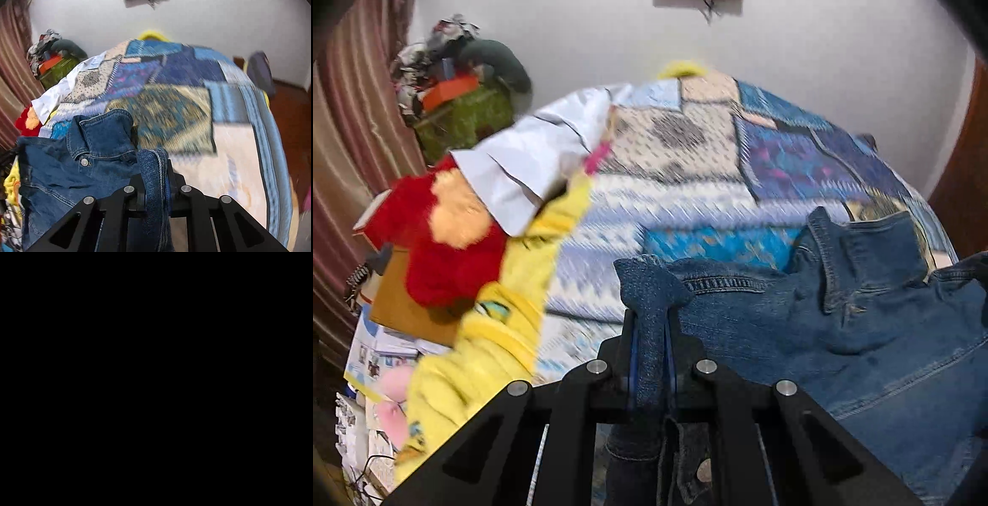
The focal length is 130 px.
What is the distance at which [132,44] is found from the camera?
0.534 metres

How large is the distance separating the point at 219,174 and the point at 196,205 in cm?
13.9

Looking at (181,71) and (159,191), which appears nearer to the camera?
(159,191)

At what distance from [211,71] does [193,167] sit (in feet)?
0.952

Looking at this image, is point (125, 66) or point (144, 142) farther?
point (125, 66)

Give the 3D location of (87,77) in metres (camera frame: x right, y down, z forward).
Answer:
(-0.309, -0.224, 0.516)

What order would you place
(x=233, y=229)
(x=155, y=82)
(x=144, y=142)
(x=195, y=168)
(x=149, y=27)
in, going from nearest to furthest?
(x=233, y=229) < (x=195, y=168) < (x=144, y=142) < (x=155, y=82) < (x=149, y=27)

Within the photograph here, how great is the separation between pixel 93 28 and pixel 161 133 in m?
1.588

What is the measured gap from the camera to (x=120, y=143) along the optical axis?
0.660ft

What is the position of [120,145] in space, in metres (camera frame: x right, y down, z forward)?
(-0.054, 0.030, 0.200)

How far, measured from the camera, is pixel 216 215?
0.059m

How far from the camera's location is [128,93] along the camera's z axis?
31.1 cm

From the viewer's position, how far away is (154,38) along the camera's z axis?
3.744ft

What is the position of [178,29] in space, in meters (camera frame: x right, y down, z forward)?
(0.223, -0.944, 1.010)

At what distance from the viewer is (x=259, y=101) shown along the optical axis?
9.82 inches

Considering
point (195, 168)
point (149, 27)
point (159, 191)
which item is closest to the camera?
point (159, 191)

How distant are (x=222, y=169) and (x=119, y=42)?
60.89 inches

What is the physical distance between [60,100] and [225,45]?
1.443 meters

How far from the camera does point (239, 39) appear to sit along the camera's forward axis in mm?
891

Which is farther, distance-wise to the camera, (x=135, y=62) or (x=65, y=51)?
(x=65, y=51)

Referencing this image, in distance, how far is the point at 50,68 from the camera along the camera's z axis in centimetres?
102.5

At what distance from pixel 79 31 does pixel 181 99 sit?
1696 mm

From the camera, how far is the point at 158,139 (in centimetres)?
23.8
